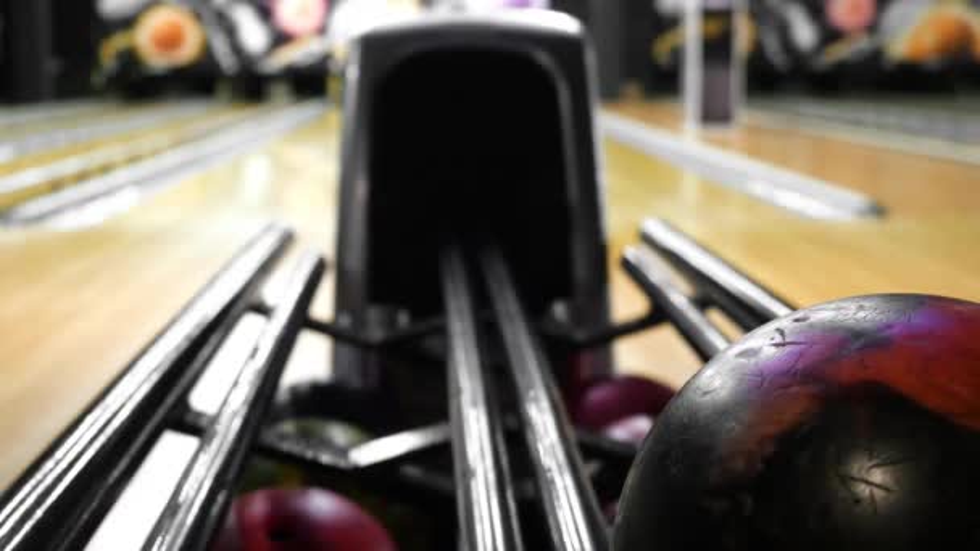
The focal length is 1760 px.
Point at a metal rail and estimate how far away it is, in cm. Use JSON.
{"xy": [716, 277], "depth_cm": 279.8}
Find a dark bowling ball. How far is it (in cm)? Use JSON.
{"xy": [619, 400], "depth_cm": 337.0}
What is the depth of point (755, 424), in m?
1.918
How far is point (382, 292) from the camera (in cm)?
355.8
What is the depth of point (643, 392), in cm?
339.7
